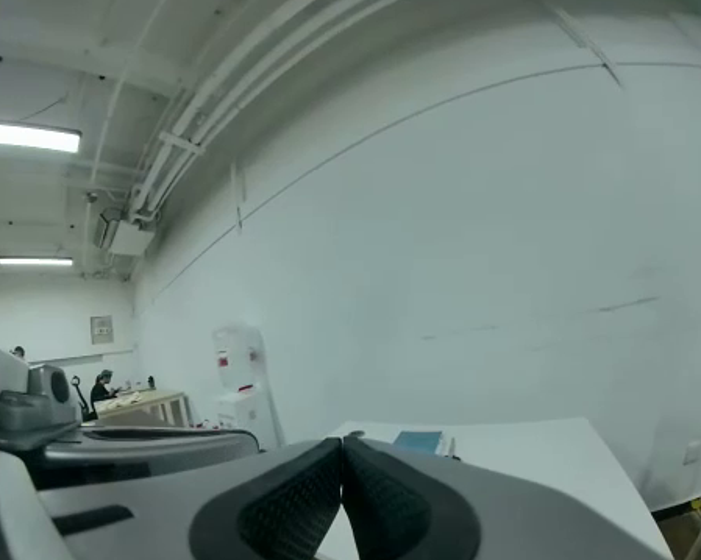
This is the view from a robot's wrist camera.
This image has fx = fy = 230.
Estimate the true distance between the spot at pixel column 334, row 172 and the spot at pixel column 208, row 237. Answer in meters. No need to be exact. roughly 1.49 m
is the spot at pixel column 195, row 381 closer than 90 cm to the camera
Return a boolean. false
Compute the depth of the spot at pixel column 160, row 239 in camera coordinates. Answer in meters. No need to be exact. roughly 2.99 m
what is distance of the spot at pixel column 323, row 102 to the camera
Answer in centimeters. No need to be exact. roughly 145 cm
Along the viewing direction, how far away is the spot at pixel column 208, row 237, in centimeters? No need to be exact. roughly 208 cm
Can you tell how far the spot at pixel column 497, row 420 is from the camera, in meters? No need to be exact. roughly 0.77 m
